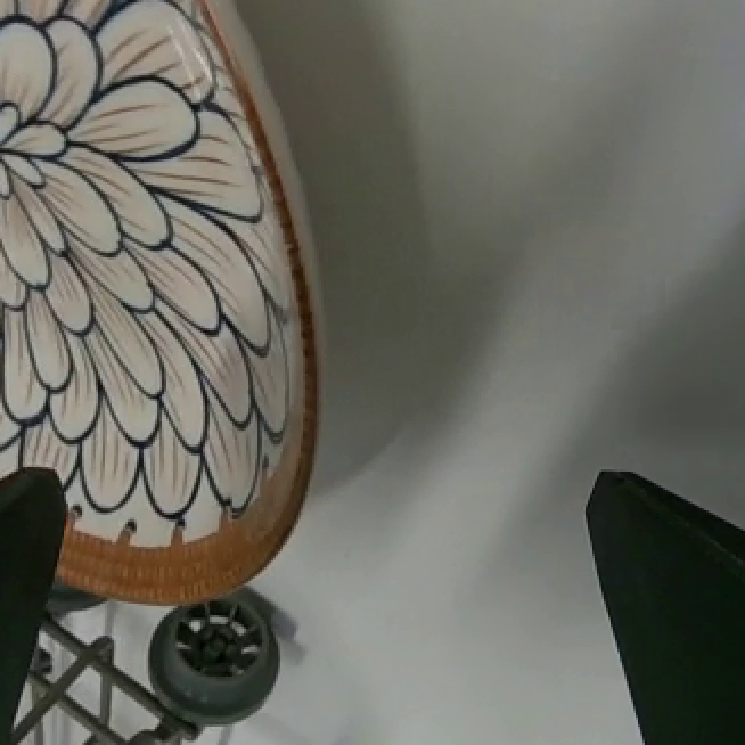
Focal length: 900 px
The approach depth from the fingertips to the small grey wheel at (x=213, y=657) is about 0.6 in.
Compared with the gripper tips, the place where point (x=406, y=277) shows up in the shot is higher.
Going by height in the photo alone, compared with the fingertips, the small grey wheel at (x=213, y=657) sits lower.
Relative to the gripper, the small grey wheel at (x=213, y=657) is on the left.
